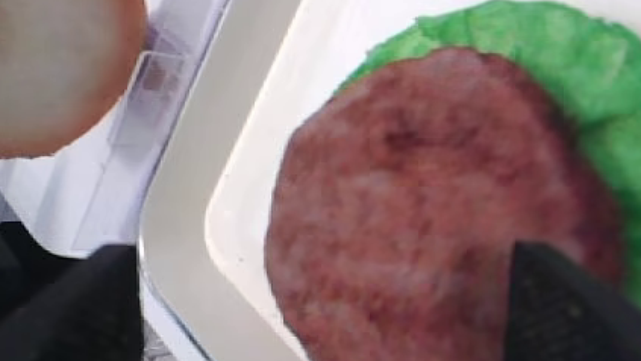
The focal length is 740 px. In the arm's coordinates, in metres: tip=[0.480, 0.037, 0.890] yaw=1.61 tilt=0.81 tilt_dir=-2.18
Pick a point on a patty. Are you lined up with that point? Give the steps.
Patty: at (426, 232)
Spot straight below the gripper: (470, 268)
Offset right in the picture ≈ -0.012 m
Offset up in the picture ≈ 0.006 m
Picture right, in the arm's axes = (cos(yaw), sin(yaw)) = (cos(1.61), sin(1.61)) = (-0.039, 0.999)
Picture up, in the arm's axes = (-sin(yaw), cos(yaw)) = (-0.999, -0.039)
Move = offset right · picture right + offset up · picture up = -0.012 · (-0.039, 0.999) + 0.006 · (-0.999, -0.039) = (-0.006, -0.012) m
New position = tip + move = (0.480, 0.037) + (-0.006, -0.012) = (0.474, 0.025) m
Distance to move = √((-0.006)² + (-0.012)²) = 0.013 m
Lined up (within 0.02 m)? 0.013 < 0.02, so yes
